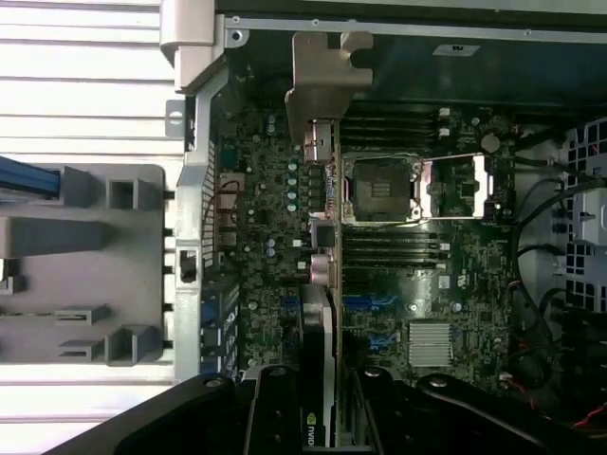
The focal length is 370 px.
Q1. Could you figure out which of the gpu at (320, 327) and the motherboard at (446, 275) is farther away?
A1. the motherboard

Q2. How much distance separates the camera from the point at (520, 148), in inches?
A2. approximately 15.8 inches

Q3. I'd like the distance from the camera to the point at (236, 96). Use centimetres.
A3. approximately 30.4 centimetres

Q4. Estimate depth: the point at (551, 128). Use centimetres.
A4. approximately 40.2 centimetres

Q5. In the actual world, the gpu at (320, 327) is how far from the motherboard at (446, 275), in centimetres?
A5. approximately 28.9 centimetres

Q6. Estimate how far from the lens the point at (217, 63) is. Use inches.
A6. approximately 9.4 inches

